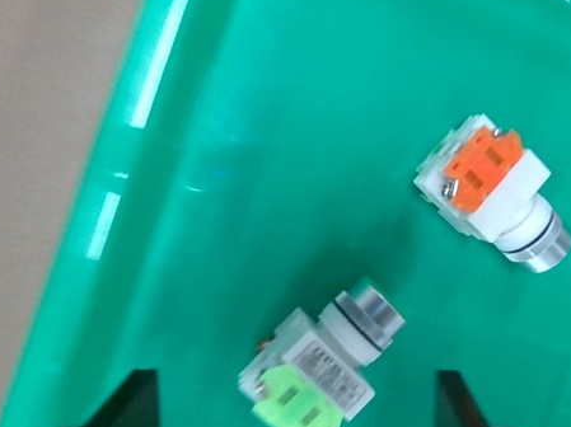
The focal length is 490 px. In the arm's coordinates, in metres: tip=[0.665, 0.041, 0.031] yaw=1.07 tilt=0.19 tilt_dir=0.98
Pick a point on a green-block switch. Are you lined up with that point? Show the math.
Green-block switch: at (314, 375)
Where the gripper would land: (291, 356)
Offset right in the picture ≈ 0.009 m
Offset up in the picture ≈ -0.008 m
Picture right, in the arm's axes = (cos(yaw), sin(yaw)) = (cos(1.07), sin(1.07)) = (0.480, 0.877)
Picture up, in the arm's axes = (-sin(yaw), cos(yaw)) = (-0.877, 0.480)
Move = offset right × picture right + offset up × picture up = 0.009 × (0.480, 0.877) + (-0.008) × (-0.877, 0.480) = (0.011, 0.004) m
Target = tip + move = (0.665, 0.041) + (0.011, 0.004) = (0.676, 0.045) m
Length of the move = √(0.011² + 0.004²) = 0.012 m
Lined up (within 0.02 m)? 0.012 < 0.02, so yes
